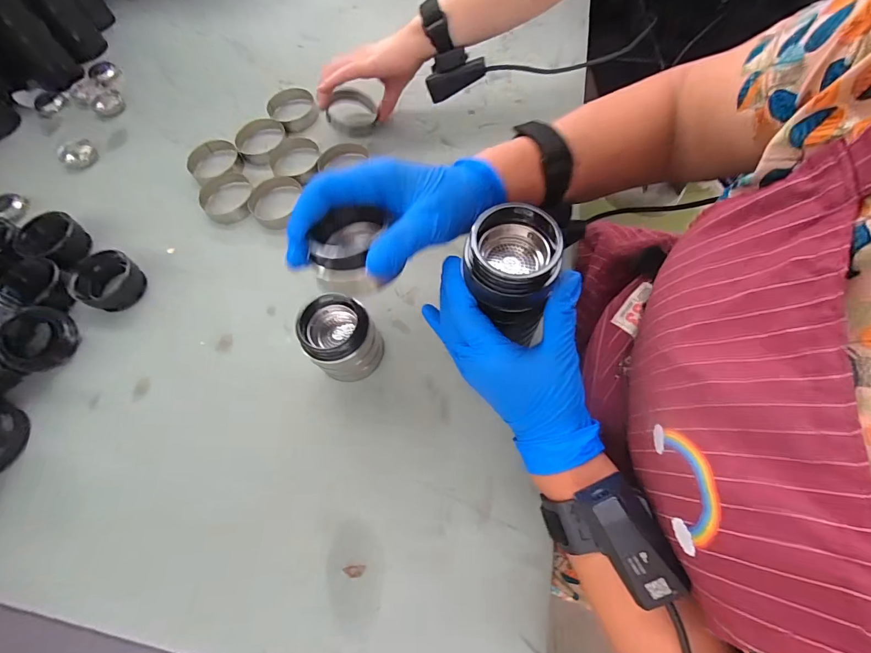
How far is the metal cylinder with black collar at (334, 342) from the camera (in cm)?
36.9
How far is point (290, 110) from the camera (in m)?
0.543
